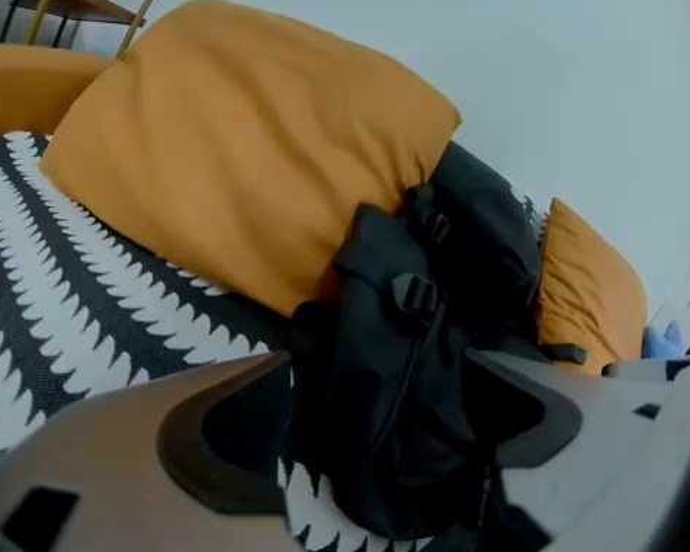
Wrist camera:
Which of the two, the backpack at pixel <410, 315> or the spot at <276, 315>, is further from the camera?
The spot at <276, 315>

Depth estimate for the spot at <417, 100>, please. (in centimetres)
Approximately 20.6 cm

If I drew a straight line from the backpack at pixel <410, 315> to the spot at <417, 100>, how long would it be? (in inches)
Approximately 9.9 in

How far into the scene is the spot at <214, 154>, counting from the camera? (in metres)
Approximately 0.163 m

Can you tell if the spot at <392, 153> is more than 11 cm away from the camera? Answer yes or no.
Yes

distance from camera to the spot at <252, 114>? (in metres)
Approximately 0.166 m

